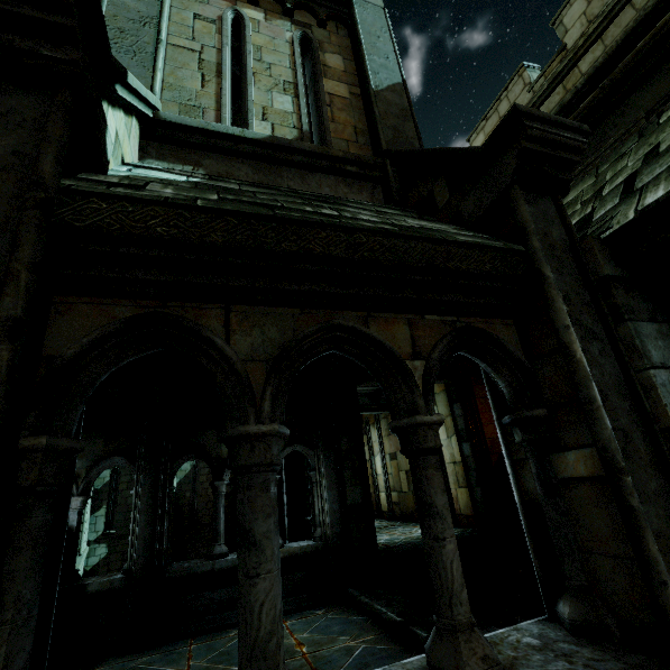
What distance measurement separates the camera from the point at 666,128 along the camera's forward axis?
286cm

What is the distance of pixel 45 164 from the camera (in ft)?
5.13

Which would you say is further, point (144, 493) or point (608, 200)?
point (144, 493)

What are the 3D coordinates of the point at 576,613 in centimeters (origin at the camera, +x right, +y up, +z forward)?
(138, -159, 200)

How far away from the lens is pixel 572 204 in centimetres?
364

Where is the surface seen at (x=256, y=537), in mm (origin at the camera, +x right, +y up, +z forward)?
(-357, -922, 1623)

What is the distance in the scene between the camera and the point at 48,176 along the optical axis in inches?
61.2

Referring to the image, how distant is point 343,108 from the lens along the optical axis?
503cm

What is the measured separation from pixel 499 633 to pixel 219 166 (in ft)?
15.0

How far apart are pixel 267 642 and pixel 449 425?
29.0 ft

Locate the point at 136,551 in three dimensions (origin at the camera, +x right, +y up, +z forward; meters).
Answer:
(-3.12, -3.41, 5.62)

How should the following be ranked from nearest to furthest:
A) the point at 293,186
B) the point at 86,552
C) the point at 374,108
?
the point at 293,186, the point at 374,108, the point at 86,552

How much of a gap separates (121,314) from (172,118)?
294 centimetres

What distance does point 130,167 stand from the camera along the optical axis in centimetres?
286

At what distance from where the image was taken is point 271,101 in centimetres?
461

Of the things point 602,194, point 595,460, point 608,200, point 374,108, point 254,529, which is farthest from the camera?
point 374,108

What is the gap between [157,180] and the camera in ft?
7.94

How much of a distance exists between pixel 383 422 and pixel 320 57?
36.0 feet

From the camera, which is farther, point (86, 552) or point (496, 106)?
point (86, 552)

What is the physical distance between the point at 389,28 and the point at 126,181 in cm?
578

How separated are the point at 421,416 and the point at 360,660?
3.89 meters

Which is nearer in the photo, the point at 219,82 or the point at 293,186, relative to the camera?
the point at 293,186

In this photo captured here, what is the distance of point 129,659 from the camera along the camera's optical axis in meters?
4.93
